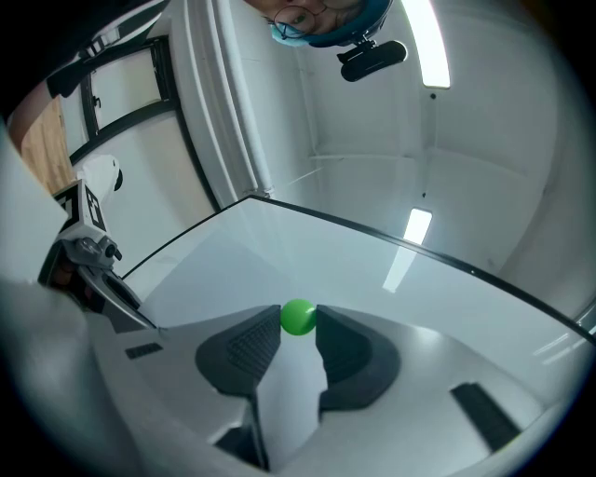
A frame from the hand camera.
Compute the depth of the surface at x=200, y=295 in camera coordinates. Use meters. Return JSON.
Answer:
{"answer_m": 0.186}
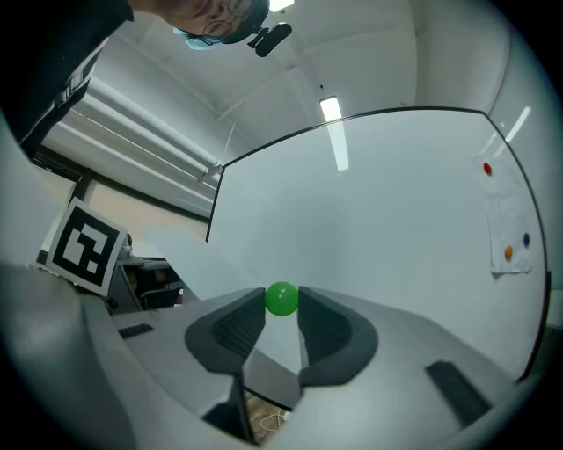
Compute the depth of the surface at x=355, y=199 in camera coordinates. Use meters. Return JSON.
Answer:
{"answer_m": 0.294}
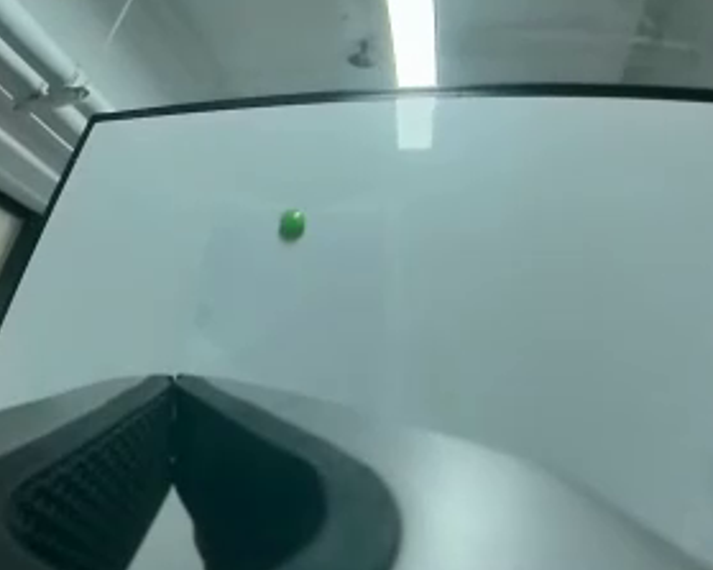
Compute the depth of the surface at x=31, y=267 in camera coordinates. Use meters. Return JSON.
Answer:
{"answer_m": 0.476}
